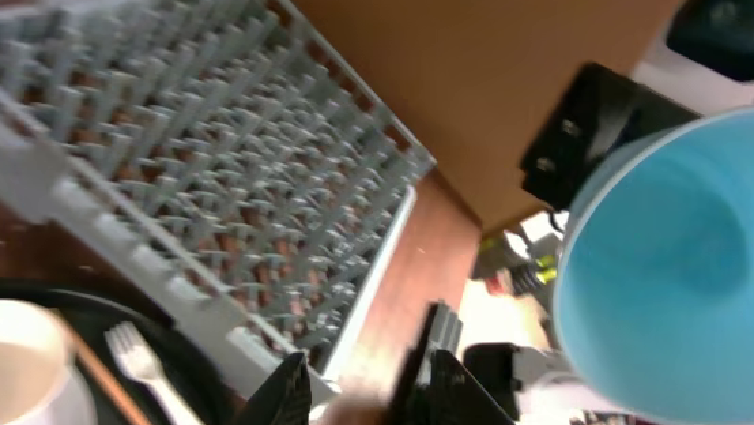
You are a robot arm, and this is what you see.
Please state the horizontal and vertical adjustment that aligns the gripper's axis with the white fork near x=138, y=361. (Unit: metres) 0.208 m left / 0.213 m down.
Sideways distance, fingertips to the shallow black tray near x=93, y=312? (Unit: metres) 0.246 m left.
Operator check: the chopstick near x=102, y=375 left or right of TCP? Left.
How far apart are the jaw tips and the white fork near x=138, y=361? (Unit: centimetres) 37.1 cm.
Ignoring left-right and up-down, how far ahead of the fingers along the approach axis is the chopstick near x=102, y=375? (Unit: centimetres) 19.9 cm.
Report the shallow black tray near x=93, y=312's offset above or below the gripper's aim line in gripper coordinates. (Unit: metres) 0.172 m down.
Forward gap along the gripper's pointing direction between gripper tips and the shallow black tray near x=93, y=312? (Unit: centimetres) 23.7 cm.
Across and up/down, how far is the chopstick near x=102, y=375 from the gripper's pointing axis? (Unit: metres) 0.226 m left / 0.207 m down.
